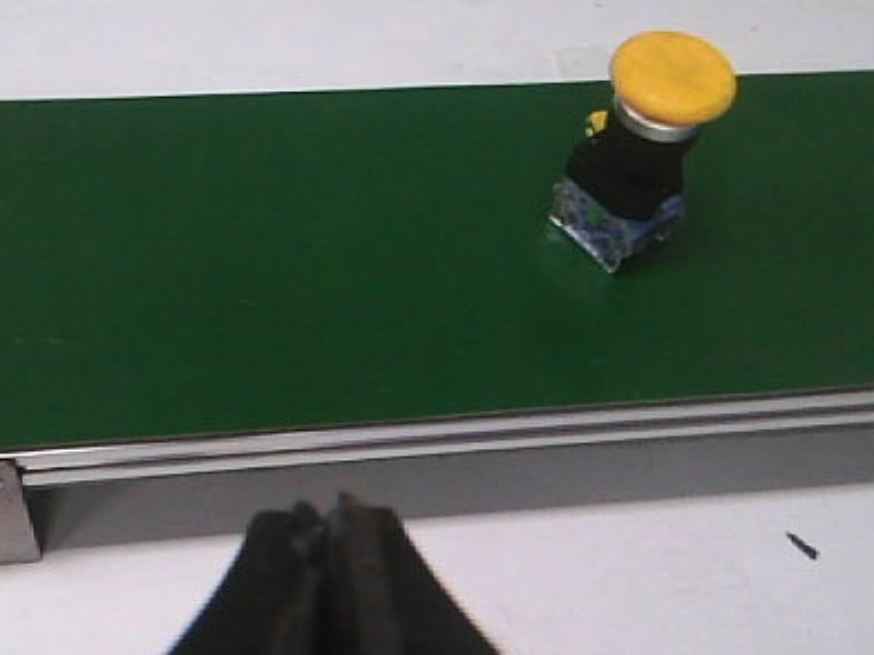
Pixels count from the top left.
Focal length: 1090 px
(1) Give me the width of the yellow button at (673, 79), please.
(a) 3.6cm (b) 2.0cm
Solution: a
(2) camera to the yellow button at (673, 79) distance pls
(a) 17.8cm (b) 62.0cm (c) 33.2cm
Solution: c
